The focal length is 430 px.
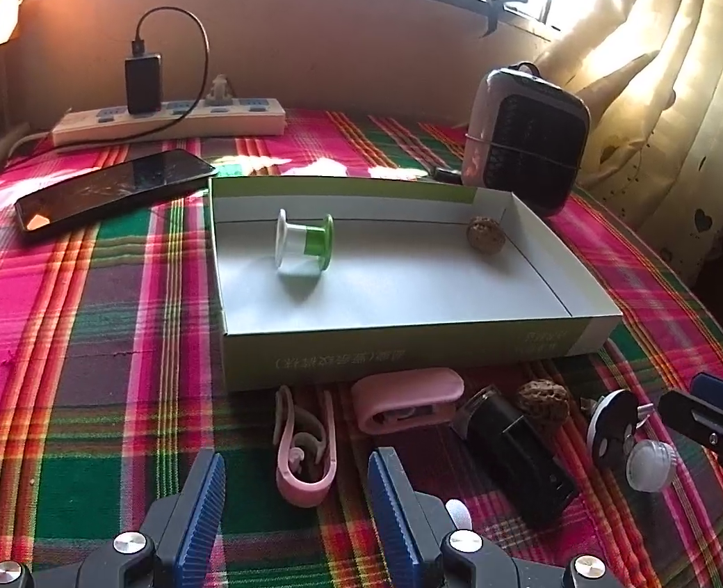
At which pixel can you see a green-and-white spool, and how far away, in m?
[306, 240], 0.229 m

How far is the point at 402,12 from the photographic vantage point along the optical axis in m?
0.517

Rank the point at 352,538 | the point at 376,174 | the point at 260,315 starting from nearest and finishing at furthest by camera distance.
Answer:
1. the point at 352,538
2. the point at 260,315
3. the point at 376,174

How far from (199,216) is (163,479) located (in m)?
0.194

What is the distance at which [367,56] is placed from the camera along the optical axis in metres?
0.550

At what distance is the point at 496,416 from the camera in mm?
173

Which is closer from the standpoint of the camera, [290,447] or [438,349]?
[290,447]

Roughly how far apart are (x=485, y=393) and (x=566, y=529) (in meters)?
0.076

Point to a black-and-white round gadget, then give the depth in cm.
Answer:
[613, 428], 18.5 cm

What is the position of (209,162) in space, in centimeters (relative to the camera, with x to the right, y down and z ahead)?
(-13.3, -12.3, 35.9)

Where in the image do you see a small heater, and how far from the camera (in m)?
(525, 142), 0.354 m

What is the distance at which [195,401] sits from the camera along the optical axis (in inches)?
6.72

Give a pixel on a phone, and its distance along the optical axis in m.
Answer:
(115,191), 0.275 m

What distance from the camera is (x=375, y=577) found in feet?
0.425

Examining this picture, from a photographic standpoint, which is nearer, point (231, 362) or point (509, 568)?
point (509, 568)

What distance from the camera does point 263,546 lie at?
0.130m

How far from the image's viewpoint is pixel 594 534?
0.517 feet

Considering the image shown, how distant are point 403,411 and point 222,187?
0.180m

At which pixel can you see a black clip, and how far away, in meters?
(518, 456), 0.161 meters

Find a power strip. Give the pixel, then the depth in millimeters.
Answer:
(231, 121), 413 millimeters

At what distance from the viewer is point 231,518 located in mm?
136

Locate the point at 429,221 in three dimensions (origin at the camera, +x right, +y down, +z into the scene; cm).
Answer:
(5.4, -5.7, 33.1)

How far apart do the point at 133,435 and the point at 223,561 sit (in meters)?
0.066
